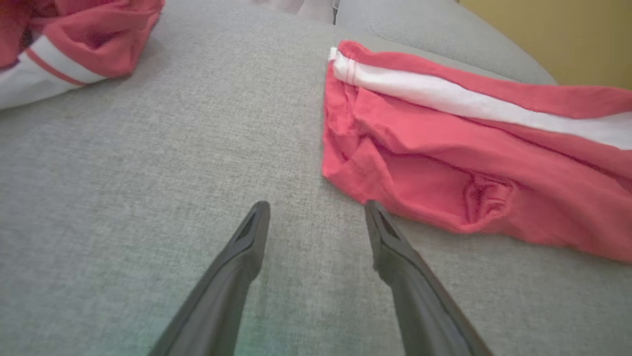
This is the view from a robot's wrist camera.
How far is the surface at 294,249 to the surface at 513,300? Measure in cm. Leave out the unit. 10.9
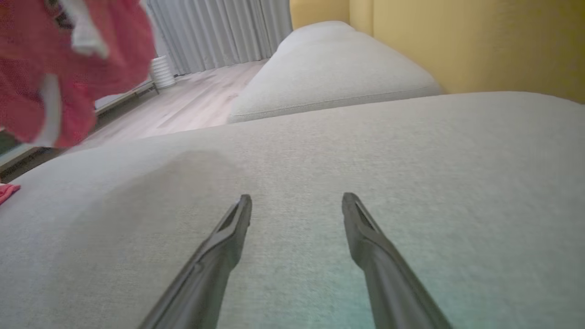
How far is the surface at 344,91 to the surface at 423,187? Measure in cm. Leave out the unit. 42.7
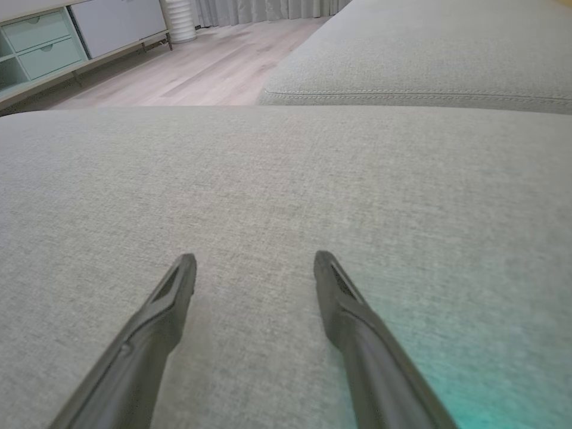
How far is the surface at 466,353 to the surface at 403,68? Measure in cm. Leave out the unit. 42.8
